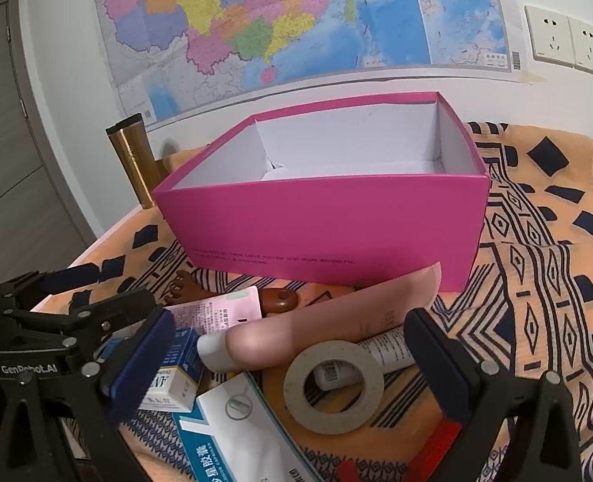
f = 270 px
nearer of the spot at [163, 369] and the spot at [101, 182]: spot at [163, 369]
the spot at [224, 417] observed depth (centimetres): 13.8
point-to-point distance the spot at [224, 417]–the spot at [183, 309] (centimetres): 10.2
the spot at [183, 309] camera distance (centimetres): 21.0
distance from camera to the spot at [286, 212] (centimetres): 19.6
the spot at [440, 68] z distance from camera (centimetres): 29.7
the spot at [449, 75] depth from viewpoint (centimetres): 29.7
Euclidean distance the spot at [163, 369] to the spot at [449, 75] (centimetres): 47.5
